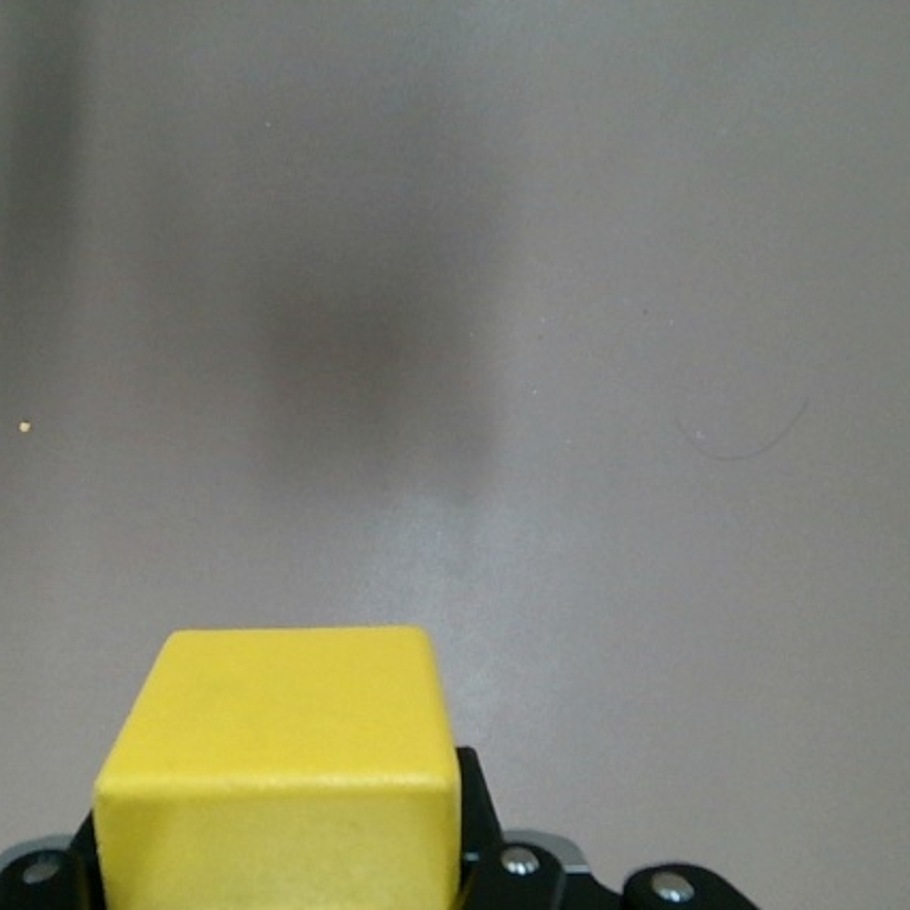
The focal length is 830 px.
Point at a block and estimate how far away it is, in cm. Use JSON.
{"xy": [276, 791], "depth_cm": 10.7}
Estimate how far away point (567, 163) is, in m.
0.347
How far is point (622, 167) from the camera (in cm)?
34.6
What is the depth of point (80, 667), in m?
0.377
